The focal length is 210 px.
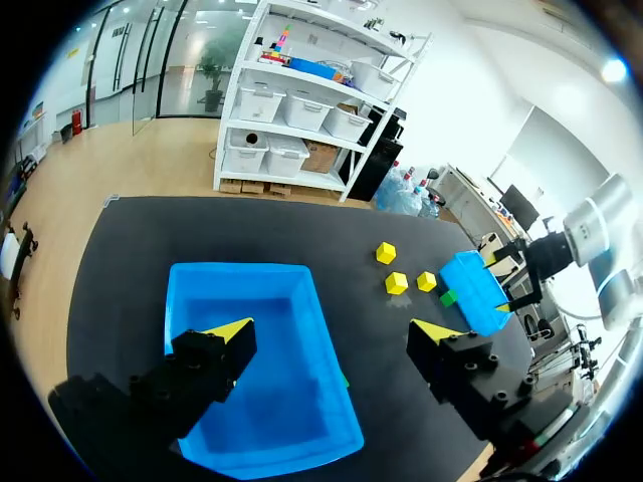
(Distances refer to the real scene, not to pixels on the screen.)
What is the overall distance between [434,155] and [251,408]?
2.975 m

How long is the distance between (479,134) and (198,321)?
11.627ft

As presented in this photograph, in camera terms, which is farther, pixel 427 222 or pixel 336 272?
pixel 427 222

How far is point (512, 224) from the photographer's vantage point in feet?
6.899

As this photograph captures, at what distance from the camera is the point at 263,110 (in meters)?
1.100

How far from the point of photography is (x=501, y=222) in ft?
6.157

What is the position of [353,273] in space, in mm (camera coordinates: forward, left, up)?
(386, -40, -52)

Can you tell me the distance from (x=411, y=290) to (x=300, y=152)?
4.367 feet

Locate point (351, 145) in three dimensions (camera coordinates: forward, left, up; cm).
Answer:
(147.6, -15.1, 76.2)

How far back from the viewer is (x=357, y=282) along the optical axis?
37.6 centimetres

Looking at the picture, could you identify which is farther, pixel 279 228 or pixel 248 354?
pixel 279 228

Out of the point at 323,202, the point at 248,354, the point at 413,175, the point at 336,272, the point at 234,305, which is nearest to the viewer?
the point at 248,354

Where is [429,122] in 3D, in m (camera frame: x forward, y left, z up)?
(1.989, -1.156, 1.454)

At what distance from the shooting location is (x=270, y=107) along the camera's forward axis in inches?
43.25

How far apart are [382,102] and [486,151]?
8.332ft

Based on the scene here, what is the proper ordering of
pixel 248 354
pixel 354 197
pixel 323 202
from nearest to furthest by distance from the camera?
pixel 248 354 → pixel 323 202 → pixel 354 197

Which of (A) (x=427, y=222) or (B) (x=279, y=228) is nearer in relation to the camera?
(B) (x=279, y=228)

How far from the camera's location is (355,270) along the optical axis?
1.287 ft

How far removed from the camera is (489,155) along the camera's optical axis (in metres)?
2.562

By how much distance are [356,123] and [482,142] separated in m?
2.458

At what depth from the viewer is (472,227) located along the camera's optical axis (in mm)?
2812

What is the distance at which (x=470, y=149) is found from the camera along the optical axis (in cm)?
241.3

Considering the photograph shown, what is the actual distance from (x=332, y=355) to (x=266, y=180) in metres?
1.510
